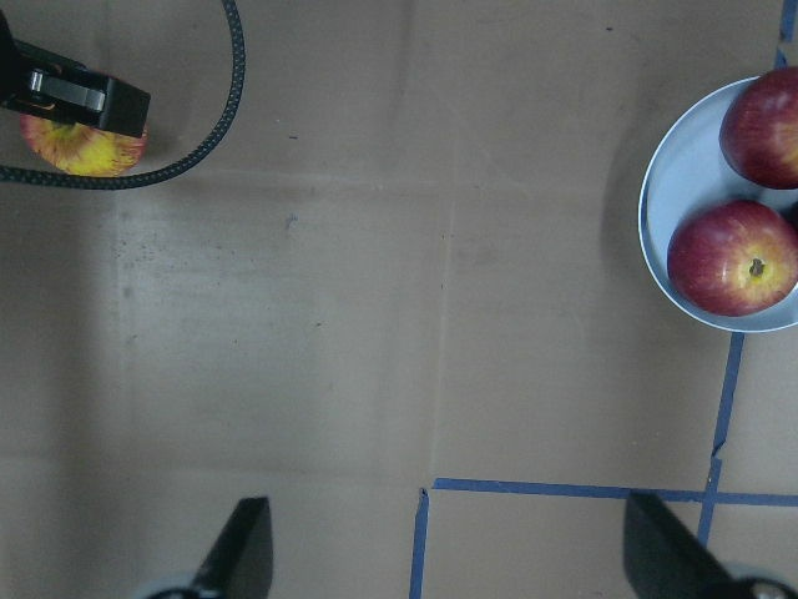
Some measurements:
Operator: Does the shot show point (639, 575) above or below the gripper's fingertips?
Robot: In the shot, point (639, 575) is below the gripper's fingertips.
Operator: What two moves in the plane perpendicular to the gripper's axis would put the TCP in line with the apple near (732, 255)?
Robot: The gripper should go 201 millimetres right and 65 millimetres up.
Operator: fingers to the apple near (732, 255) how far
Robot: It measures 308 millimetres.
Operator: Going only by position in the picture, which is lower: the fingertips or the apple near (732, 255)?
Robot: In the picture, the fingertips appear lower than the apple near (732, 255).
